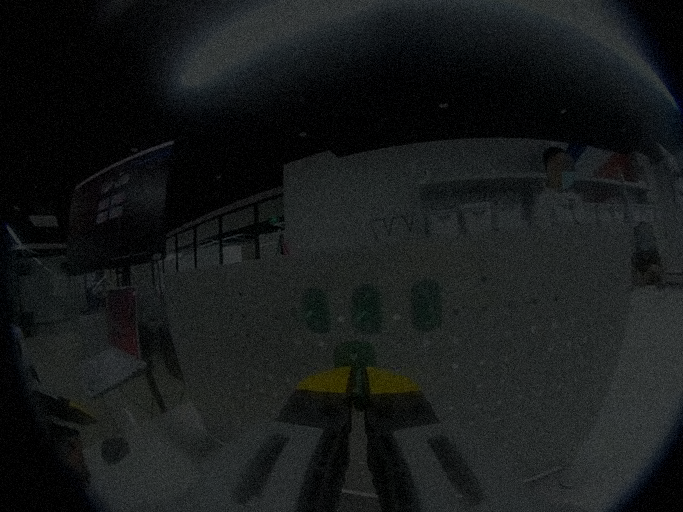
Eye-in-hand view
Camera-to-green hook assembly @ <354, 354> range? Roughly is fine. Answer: 5 in
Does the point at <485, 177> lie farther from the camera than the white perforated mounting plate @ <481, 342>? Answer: Yes
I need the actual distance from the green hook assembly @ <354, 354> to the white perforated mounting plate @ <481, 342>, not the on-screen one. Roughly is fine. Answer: 5 in
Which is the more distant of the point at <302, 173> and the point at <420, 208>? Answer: The point at <302, 173>
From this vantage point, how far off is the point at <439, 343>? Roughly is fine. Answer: 7 in
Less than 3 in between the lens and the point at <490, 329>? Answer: No
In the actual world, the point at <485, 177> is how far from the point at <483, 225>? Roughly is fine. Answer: 20 in
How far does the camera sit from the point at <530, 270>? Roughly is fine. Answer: 6 in
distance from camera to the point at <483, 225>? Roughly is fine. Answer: 71 in
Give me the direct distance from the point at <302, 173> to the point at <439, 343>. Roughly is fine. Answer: 121 in
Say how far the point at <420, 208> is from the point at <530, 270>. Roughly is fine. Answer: 75 in
